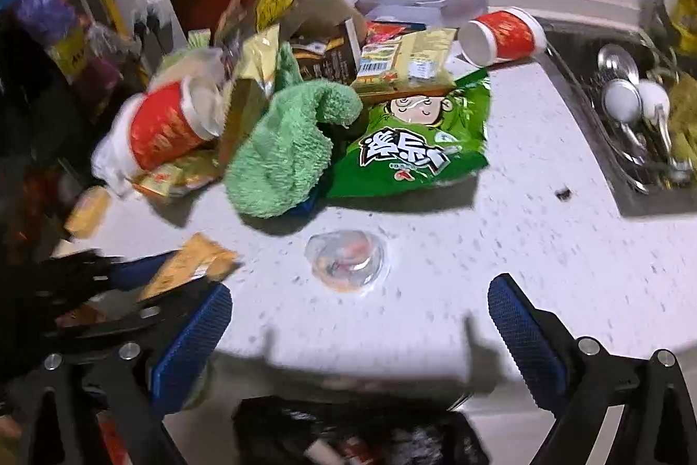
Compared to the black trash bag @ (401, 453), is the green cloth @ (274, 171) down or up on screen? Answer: up
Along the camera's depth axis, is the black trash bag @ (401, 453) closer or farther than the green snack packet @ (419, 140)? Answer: farther
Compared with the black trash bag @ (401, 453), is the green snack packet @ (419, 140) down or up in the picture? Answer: up
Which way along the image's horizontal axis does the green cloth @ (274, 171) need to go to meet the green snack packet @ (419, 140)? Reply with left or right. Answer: right
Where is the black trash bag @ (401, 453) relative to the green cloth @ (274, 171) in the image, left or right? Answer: right
